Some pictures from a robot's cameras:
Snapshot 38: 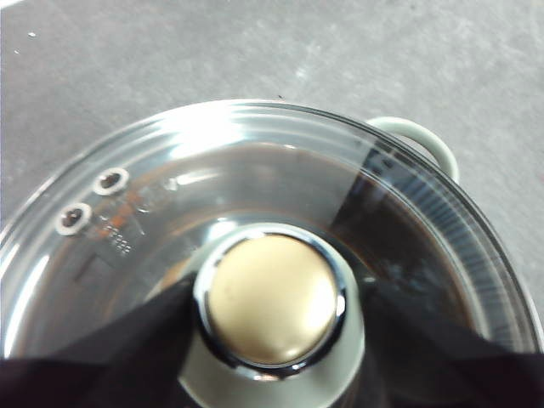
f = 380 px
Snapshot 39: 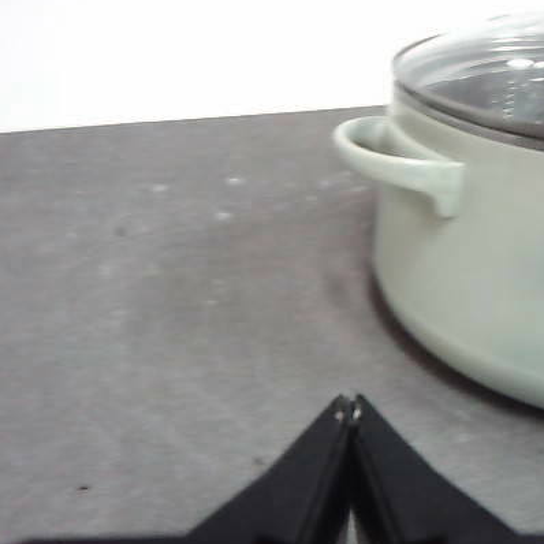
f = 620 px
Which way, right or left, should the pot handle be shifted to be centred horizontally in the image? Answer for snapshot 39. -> left
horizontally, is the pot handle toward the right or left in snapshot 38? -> right
